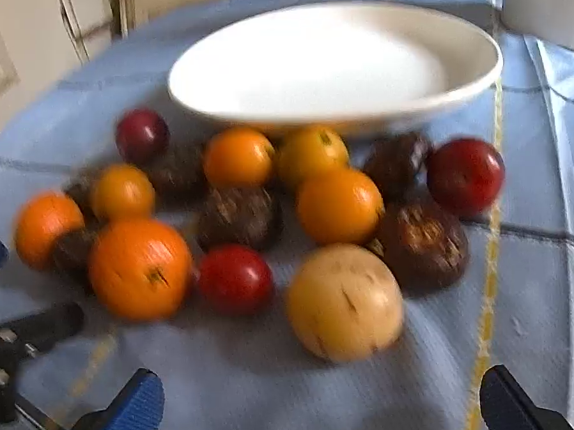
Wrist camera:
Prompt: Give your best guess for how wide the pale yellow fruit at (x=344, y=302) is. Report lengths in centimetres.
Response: 3.9 centimeters.

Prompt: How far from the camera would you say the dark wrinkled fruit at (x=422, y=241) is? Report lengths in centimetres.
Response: 15.1 centimeters.

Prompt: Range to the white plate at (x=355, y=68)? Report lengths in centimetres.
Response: 30.0 centimeters.

